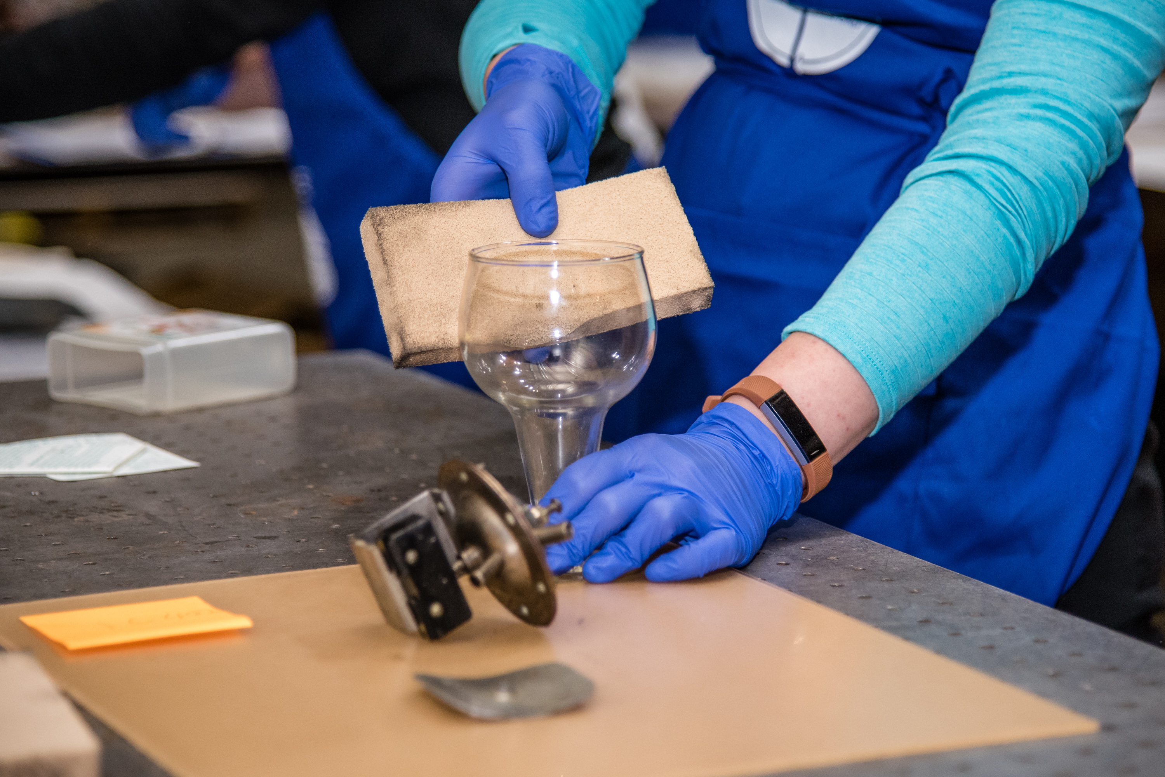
**Question:** Check if the grey metal fragment @ 514,692 is closer to camera than the blue nitrile glove @ 677,500. Format: JSON
**Answer:** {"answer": true}

**Question:** what depth is the tan cleaning sponge @ 461,227 at
(Unit: cm) Round it. Format: JSON
**Answer:** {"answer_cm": 91}

**Question:** How far is the tan cleaning sponge @ 461,227 located from the orange sticky note @ 134,622? (Unit: cm) Round it. Format: JSON
**Answer:** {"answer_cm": 29}

**Question:** the surface at 905,79 or the glass goblet @ 557,340 nearer to camera
Format: JSON
**Answer:** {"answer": "glass goblet @ 557,340"}

**Question:** Figure out whether the surface at 831,114 or the surface at 452,530 is nearer the camera. Format: JSON
**Answer:** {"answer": "surface at 452,530"}

**Question:** Which is the far one, the orange sticky note @ 134,622 or the surface at 761,320? Format: JSON
**Answer:** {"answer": "surface at 761,320"}

**Question:** Can you estimate how far the blue nitrile glove @ 677,500 is from the glass goblet @ 557,340? (Unit: cm) Round it. Format: JSON
**Answer:** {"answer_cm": 11}

**Question:** For the log: distance between the grey metal fragment @ 514,692 and the surface at 831,114? (Unit: cm) Round it. Format: JSON
**Answer:** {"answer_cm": 66}

